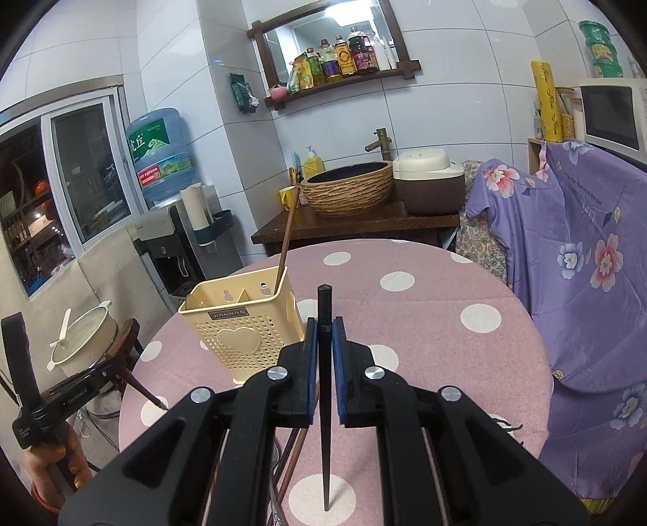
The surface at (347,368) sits 0.084 metres from the camera.
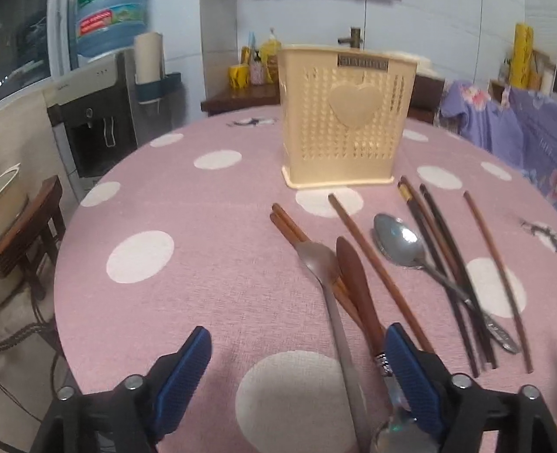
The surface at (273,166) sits 0.346 metres from the camera.
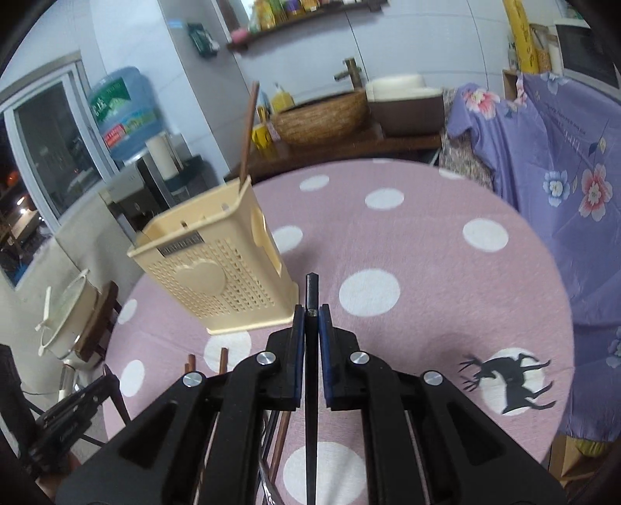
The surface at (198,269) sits 0.207 metres from the camera.
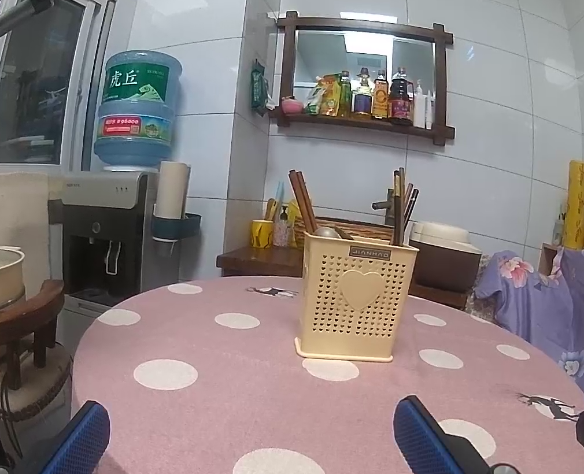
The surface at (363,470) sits 0.229 metres from the camera.
